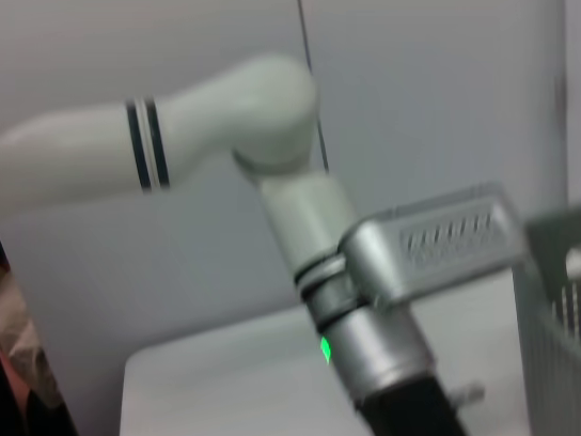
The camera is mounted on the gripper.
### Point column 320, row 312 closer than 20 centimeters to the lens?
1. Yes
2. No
2.

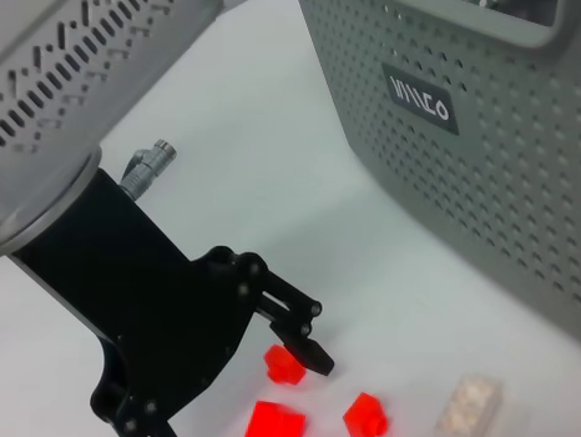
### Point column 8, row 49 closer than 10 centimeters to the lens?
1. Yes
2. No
2.

